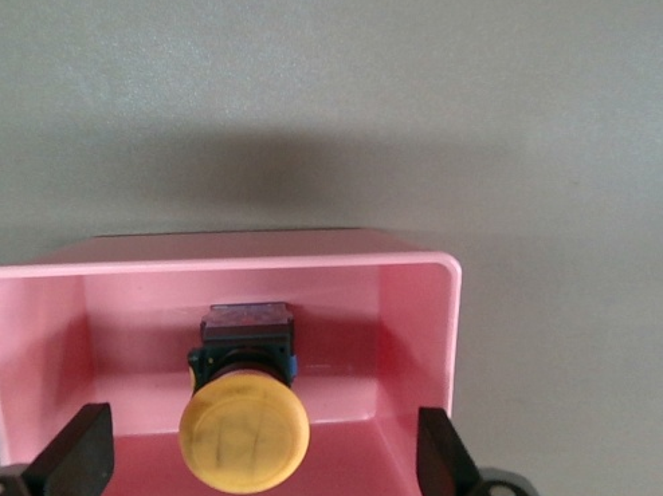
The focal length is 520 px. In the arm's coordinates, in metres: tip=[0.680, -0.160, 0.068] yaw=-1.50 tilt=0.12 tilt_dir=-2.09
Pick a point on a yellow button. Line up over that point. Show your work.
Yellow button: at (244, 424)
Going straight down, the gripper lands at: (269, 420)
Error right in the image ≈ -0.007 m
Error up in the image ≈ 0.008 m
Image right, in the arm's axes = (cos(yaw), sin(yaw)) = (cos(-1.50), sin(-1.50)) = (0.071, -0.997)
Image up, in the arm's axes = (-sin(yaw), cos(yaw)) = (0.997, 0.071)
Move = error right × image right + error up × image up = -0.007 × (0.071, -0.997) + 0.008 × (0.997, 0.071) = (0.007, 0.008) m
Target = tip + move = (0.680, -0.160) + (0.007, 0.008) = (0.687, -0.152) m
Distance to move = √(0.007² + 0.008²) = 0.011 m
Already lined up (within 0.02 m)? 0.011 < 0.02, so yes
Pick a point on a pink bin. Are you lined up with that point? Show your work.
Pink bin: at (93, 322)
Going straight down, the gripper lands at: (269, 420)
Error right in the image ≈ -0.072 m
Error up in the image ≈ 0.012 m
Image right, in the arm's axes = (cos(yaw), sin(yaw)) = (cos(-1.50), sin(-1.50)) = (0.071, -0.997)
Image up, in the arm's axes = (-sin(yaw), cos(yaw)) = (0.997, 0.071)
Move = error right × image right + error up × image up = -0.072 × (0.071, -0.997) + 0.012 × (0.997, 0.071) = (0.007, 0.073) m
Target = tip + move = (0.680, -0.160) + (0.007, 0.073) = (0.687, -0.087) m
Distance to move = √(0.007² + 0.073²) = 0.073 m
Lined up (within 0.02 m)? 0.073 ≥ 0.02, so no
